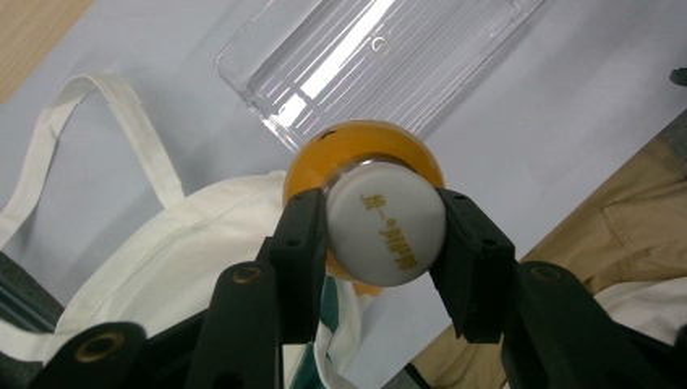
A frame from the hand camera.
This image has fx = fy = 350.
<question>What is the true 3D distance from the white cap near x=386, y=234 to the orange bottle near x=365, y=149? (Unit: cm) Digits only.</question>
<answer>4.2</answer>
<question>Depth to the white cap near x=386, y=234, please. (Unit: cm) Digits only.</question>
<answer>9.0</answer>
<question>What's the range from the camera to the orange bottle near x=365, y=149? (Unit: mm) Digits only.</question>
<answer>124</answer>
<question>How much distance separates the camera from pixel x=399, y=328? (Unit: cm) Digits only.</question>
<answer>38.7</answer>
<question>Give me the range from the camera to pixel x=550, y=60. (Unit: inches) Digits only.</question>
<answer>13.8</answer>
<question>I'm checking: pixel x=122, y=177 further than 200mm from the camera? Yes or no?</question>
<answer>Yes.</answer>
